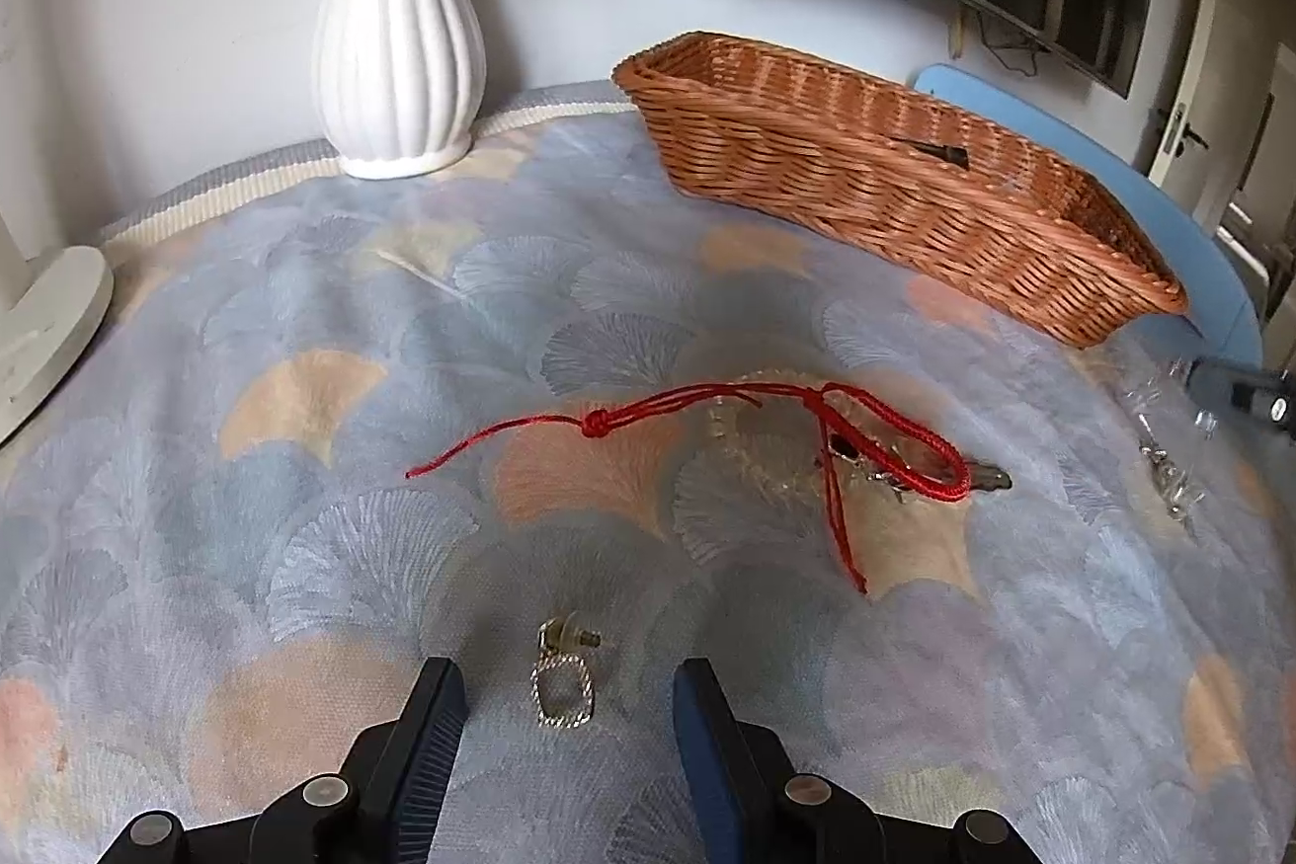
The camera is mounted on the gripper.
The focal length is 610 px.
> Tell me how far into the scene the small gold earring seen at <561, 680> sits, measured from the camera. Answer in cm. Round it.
13 cm
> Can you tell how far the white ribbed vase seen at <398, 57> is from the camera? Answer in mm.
214 mm
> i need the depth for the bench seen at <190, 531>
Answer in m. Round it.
0.15 m
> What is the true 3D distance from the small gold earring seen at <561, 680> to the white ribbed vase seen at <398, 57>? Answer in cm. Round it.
27 cm
